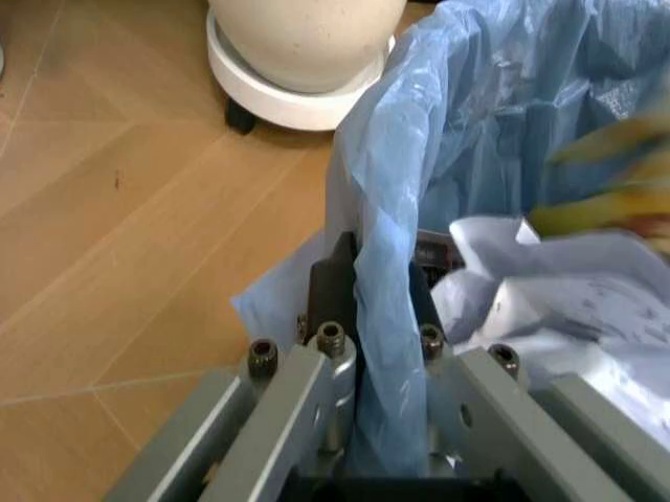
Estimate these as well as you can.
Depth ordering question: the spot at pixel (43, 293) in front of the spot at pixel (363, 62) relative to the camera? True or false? true
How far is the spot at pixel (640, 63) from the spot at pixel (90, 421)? 56 cm
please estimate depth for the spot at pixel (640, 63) 15 cm
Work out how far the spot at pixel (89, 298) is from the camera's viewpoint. 49 cm
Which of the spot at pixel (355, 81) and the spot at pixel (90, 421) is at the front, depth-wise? the spot at pixel (90, 421)
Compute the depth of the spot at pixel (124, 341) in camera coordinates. 47 cm
